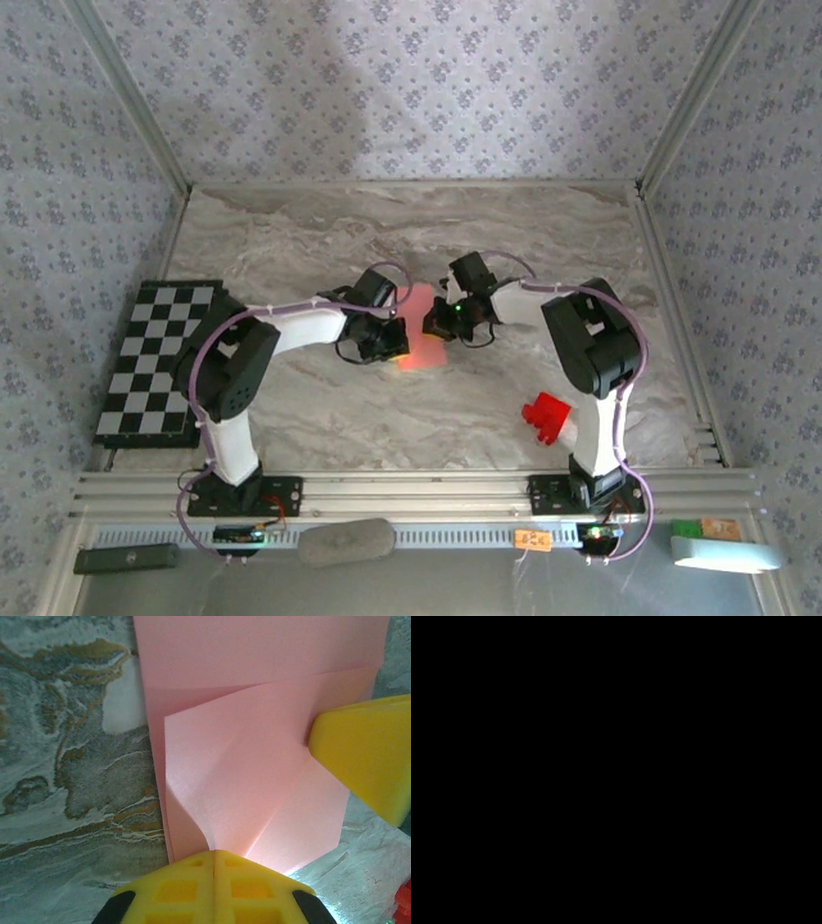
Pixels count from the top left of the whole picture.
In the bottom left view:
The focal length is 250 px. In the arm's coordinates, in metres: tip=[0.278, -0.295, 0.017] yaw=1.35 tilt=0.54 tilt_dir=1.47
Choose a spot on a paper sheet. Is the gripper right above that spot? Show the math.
Paper sheet: pixel (257, 777)
Where the gripper would land: (209, 862)
Error right in the picture: about 0.019 m
Error up in the picture: about 0.031 m
Picture right, in the arm's axes = (cos(yaw), sin(yaw)) = (cos(1.35), sin(1.35)) = (0.219, 0.976)
Picture up, in the arm's axes = (-sin(yaw), cos(yaw)) = (-0.976, 0.219)
Move = error right * picture right + error up * picture up = 0.019 * (0.219, 0.976) + 0.031 * (-0.976, 0.219) = (-0.026, 0.025) m
New position = tip + move = (0.278, -0.295) + (-0.026, 0.025) = (0.252, -0.270) m
Length of the move = sqrt((-0.026)^2 + 0.025^2) = 0.036 m
Lined up (within 0.02 m)? 0.036 >= 0.02, so no
